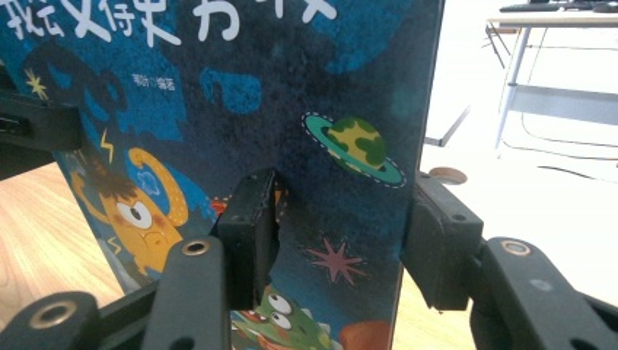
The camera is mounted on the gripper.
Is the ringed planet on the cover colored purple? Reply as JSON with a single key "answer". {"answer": "no"}
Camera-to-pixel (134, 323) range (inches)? 2.4 in.
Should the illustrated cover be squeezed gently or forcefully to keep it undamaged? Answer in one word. Gently
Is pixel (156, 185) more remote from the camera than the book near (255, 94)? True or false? True.
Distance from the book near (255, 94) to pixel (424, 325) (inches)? 9.2 in.
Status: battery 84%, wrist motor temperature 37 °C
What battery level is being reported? 84%
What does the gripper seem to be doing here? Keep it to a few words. Gripping an illustrated book
